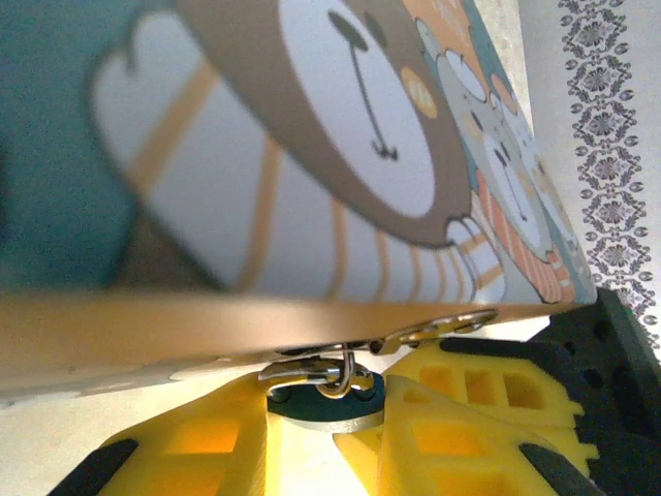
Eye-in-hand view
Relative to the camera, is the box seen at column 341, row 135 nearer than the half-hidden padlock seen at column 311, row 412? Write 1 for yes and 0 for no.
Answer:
1
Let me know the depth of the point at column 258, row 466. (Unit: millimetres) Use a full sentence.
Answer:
The point at column 258, row 466 is at a depth of 59 mm.
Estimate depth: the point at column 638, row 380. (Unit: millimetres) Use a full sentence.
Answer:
Along the camera's viewing axis, the point at column 638, row 380 is 116 mm out.
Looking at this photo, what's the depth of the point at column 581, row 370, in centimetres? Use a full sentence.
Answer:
The distance from the camera to the point at column 581, row 370 is 12.1 cm.
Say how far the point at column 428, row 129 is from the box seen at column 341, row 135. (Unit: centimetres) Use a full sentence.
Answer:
The actual distance between the point at column 428, row 129 and the box seen at column 341, row 135 is close to 2.7 cm.
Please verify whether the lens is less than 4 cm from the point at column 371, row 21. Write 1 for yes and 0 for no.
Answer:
0
